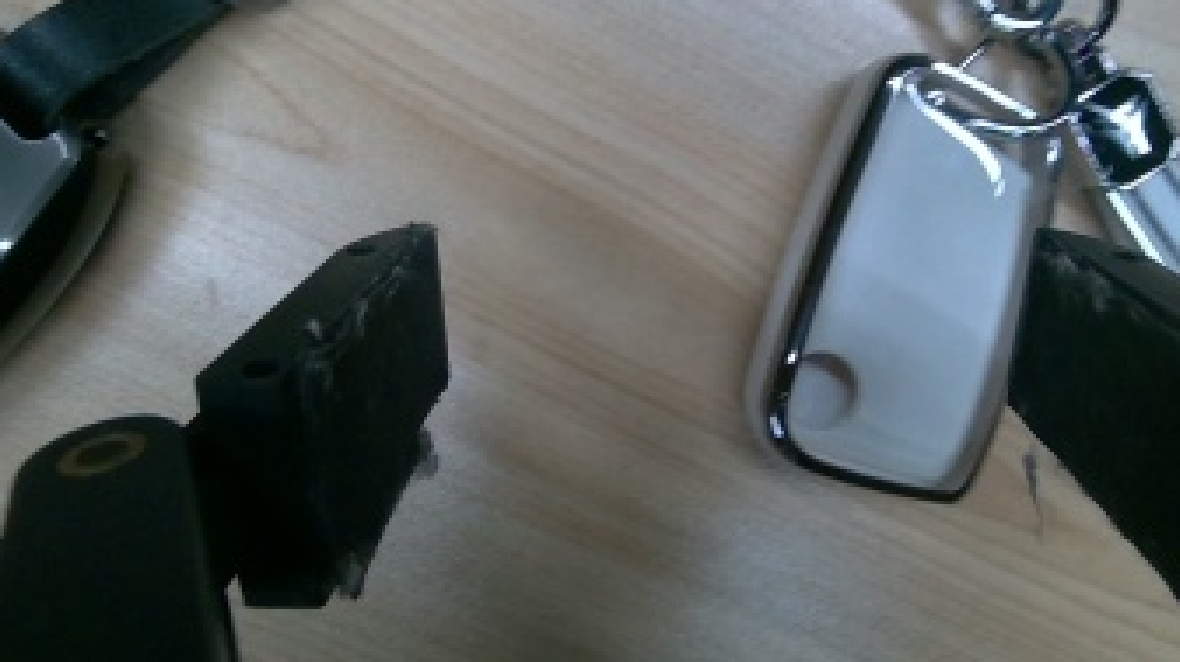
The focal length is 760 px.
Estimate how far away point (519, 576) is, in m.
0.129
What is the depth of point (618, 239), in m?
0.127
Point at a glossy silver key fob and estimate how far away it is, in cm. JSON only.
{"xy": [891, 320], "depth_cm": 11.9}
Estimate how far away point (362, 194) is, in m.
0.122
